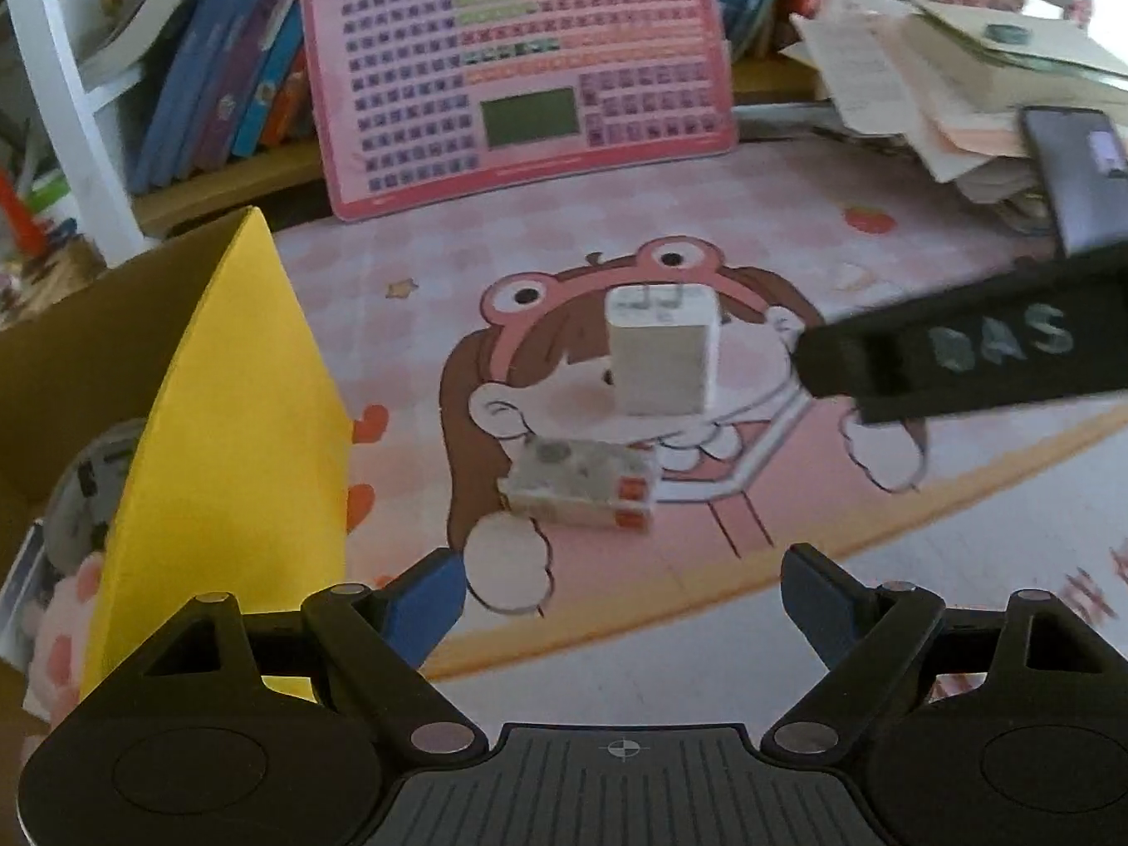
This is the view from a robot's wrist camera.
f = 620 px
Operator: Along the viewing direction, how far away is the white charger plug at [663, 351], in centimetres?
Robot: 24.3 cm
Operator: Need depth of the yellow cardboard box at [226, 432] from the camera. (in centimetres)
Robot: 14.9 cm
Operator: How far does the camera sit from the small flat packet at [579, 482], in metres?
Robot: 0.228 m
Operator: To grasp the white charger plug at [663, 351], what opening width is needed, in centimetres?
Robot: 4.3 cm
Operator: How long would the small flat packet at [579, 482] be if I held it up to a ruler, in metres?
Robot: 0.056 m
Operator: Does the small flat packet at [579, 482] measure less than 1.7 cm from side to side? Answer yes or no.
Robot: no
